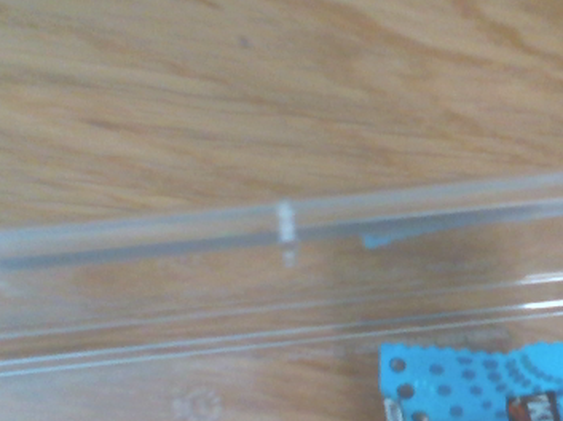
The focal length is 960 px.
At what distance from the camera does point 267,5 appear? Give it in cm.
It's roughly 19.2 centimetres from the lens.

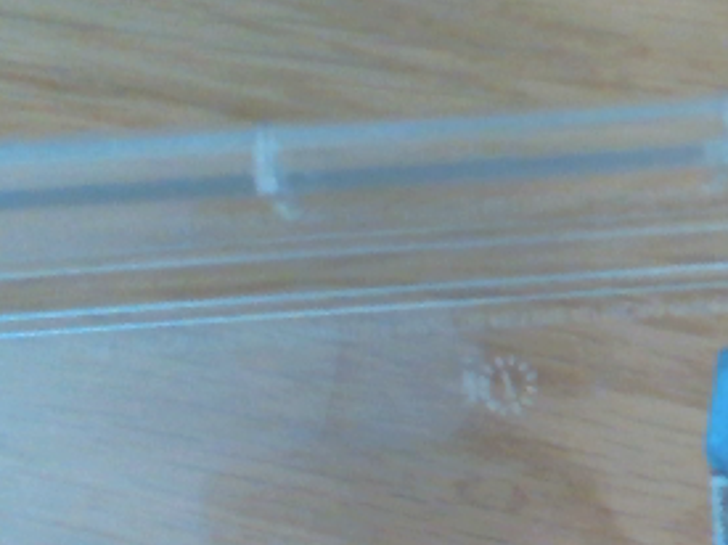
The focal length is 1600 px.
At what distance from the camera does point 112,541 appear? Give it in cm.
It's roughly 21.0 centimetres from the lens.

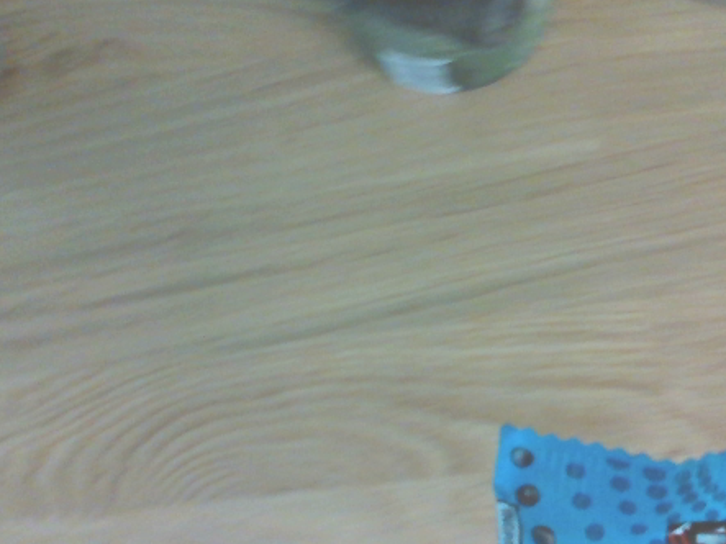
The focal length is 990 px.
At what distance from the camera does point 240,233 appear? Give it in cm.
It's roughly 33.5 centimetres from the lens.

